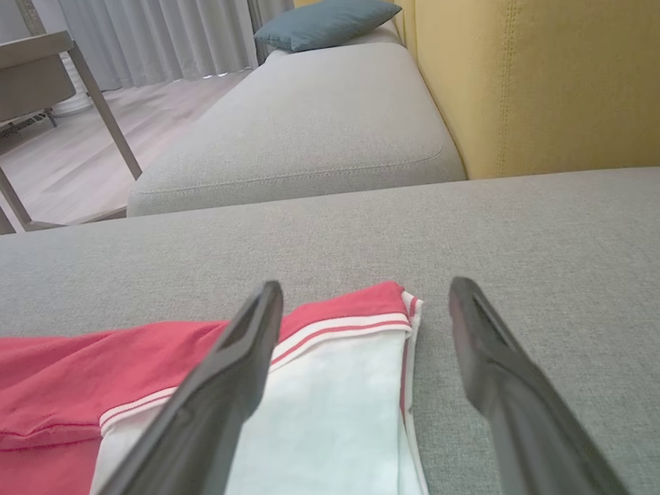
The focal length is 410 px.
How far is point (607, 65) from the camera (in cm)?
47.3
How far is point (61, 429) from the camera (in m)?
0.216
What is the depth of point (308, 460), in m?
0.191
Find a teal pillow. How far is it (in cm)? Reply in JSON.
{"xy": [319, 25], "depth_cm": 154.9}
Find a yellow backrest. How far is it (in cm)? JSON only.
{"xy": [573, 25], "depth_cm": 45.5}
